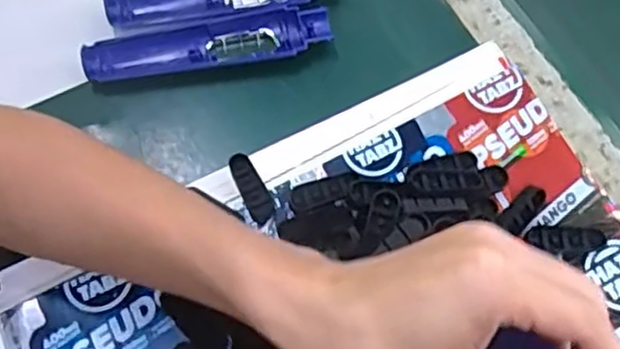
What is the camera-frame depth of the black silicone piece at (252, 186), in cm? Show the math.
Edges: (235, 154), (268, 221)
Actual size across the line of sight ≈ 4.8 cm
Size in the image = √((268 − 235)² + (221 − 154)²) = 75 px
Focal length ≈ 680 px
Depth = focal length × actual size ÷ size in the image = 680 × 4.8 ÷ 75 = 43.5 cm
